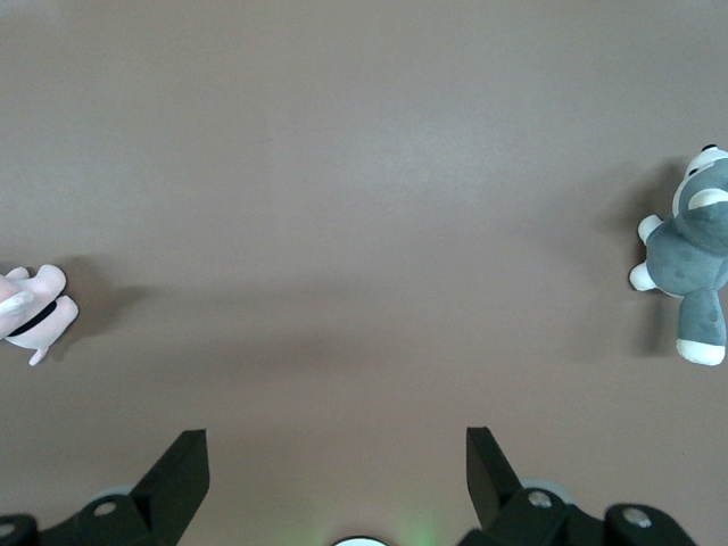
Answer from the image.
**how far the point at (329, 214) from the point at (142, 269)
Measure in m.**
0.29

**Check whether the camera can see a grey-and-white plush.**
yes

